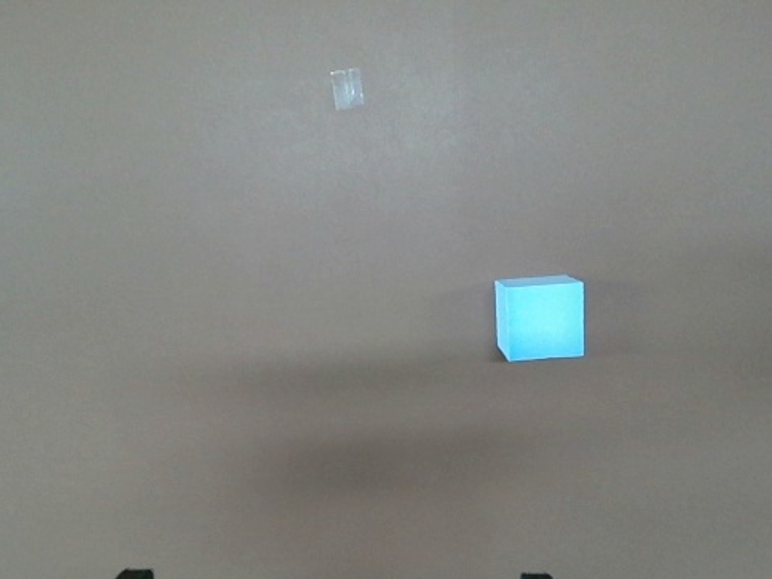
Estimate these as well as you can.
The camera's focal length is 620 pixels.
### How broad is the small light sky-blue matte cube seen at (541, 311)?
About 7.0 cm.

### i need the depth for the small light sky-blue matte cube seen at (541, 311)
Roughly 49.8 cm from the viewpoint.

